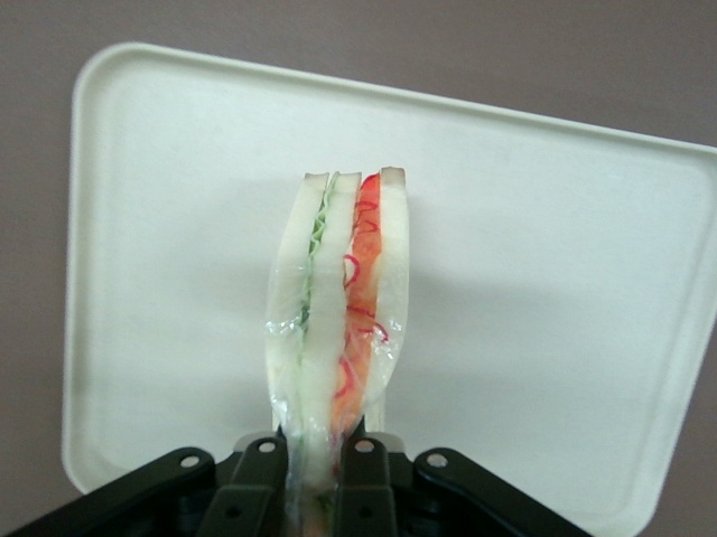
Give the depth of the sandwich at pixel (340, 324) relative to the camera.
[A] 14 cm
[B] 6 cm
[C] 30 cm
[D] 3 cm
A
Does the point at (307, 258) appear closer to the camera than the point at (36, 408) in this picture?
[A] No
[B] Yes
B
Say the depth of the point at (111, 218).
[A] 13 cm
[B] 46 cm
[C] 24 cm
C
